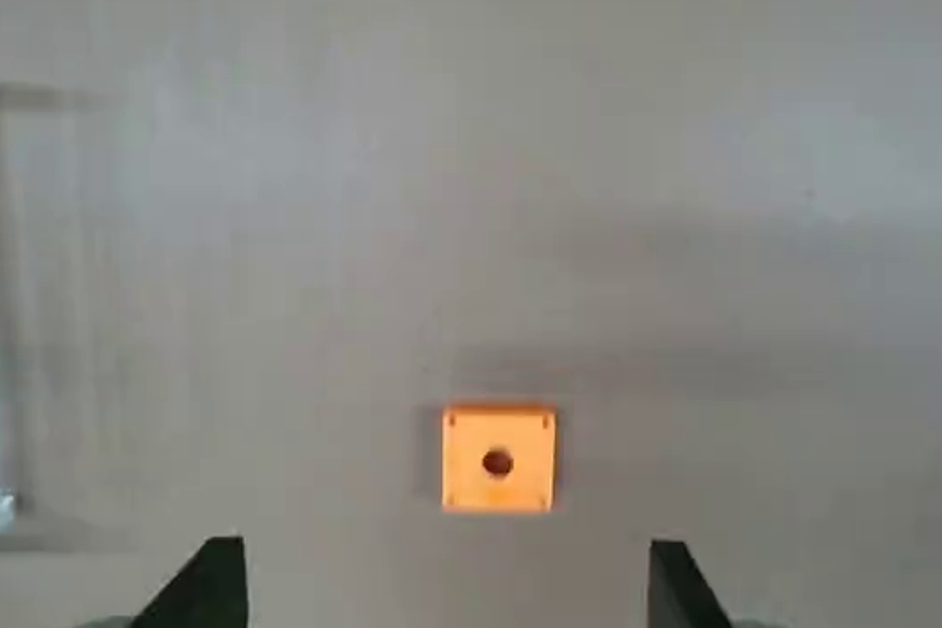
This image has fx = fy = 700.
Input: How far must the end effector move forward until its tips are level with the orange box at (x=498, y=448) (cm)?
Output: 32.2
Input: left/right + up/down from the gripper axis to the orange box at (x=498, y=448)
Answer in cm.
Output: right: 1.0, then down: 7.7
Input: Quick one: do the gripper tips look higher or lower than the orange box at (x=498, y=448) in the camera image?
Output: lower
